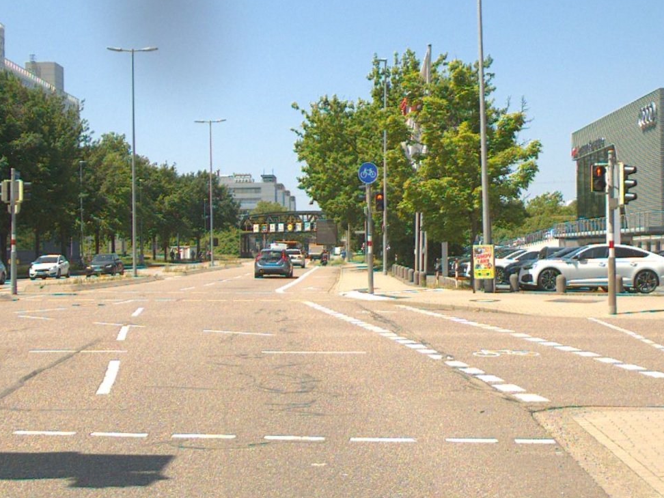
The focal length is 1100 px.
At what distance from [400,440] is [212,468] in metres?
1.71

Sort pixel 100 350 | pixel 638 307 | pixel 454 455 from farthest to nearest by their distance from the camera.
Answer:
pixel 638 307
pixel 100 350
pixel 454 455

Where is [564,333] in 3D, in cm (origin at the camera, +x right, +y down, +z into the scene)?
(372, 128, 1755)

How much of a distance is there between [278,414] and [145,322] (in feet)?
38.0

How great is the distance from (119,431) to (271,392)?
2461 millimetres

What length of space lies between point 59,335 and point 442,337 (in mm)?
6076

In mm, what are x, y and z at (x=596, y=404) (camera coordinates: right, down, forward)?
(2450, 1367, 10150)

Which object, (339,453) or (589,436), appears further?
(589,436)

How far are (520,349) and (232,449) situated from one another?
7713 mm

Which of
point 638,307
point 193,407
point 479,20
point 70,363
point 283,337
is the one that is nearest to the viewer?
point 193,407

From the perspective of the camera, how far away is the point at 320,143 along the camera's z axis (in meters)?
66.8

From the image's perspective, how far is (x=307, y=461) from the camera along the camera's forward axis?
7638mm

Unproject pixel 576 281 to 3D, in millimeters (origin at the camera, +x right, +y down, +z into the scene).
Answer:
(7191, 924, 32300)

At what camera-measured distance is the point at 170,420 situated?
9.29 meters

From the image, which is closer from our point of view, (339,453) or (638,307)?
(339,453)

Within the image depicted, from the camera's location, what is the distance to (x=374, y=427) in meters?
8.90

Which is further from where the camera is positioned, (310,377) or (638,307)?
(638,307)

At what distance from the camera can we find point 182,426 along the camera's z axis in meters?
9.03

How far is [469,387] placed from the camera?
11294 millimetres

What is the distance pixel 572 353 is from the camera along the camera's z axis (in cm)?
1447

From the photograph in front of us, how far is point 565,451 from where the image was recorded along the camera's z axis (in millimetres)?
7976

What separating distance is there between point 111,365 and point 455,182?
20601 mm

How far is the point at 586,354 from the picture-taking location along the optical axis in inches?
563
